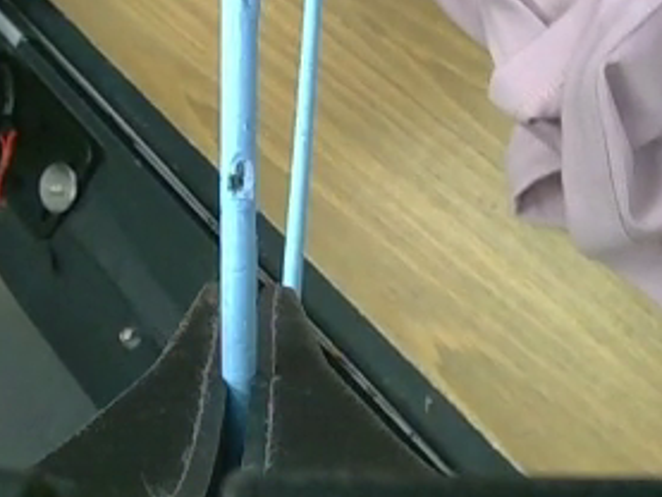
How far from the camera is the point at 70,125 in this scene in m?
0.537

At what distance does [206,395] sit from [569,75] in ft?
0.853

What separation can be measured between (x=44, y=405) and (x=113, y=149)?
15.8 centimetres

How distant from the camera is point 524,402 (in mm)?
394

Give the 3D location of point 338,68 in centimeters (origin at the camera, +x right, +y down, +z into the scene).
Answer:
(0.3, -8.6, 44.3)

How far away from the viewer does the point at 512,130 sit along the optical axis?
392 mm

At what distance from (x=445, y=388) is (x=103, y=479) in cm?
34.7

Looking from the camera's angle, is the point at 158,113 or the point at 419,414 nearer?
the point at 419,414

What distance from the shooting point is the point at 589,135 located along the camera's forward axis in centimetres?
32.2

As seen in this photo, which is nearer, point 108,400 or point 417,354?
point 417,354

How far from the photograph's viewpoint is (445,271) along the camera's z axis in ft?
1.356

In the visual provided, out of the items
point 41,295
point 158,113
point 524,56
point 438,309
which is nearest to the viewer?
point 524,56

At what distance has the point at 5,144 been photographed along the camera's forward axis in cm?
56.2

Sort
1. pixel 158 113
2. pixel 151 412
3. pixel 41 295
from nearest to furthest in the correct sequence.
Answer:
pixel 151 412 → pixel 158 113 → pixel 41 295

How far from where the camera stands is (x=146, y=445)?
84 mm

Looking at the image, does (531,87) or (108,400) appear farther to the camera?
(108,400)

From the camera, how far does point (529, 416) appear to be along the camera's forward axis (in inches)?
15.48

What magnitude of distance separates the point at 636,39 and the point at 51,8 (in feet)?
1.234

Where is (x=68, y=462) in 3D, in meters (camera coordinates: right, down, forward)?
(-0.022, 0.018, 0.080)

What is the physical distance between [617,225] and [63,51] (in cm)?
36.0

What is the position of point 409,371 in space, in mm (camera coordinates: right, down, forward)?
(35, 54, 427)

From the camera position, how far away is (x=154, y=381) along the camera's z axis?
0.336 ft

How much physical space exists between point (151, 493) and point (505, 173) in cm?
34.1
